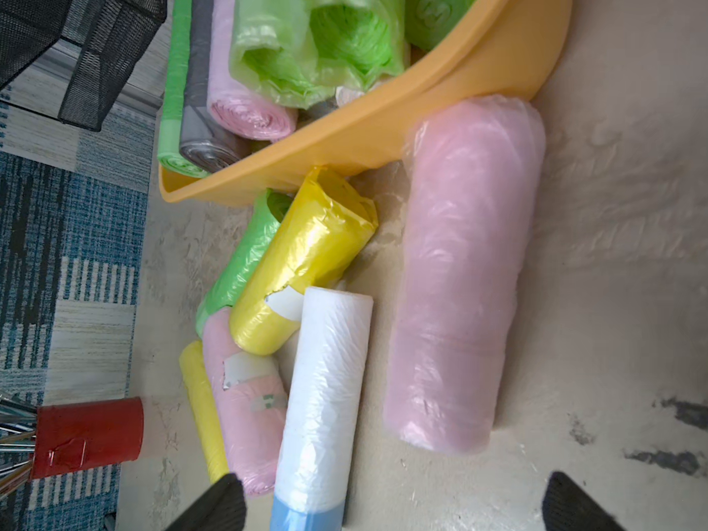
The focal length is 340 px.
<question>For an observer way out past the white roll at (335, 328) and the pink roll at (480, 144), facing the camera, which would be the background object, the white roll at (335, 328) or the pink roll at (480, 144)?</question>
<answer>the pink roll</answer>
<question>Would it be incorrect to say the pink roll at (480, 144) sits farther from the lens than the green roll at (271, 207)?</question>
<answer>yes</answer>
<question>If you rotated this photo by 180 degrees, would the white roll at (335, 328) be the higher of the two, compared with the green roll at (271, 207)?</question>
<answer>yes</answer>
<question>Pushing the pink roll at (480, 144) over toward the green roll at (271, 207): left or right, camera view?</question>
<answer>left</answer>
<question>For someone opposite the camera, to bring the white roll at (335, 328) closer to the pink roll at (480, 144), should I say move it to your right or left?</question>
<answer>left</answer>
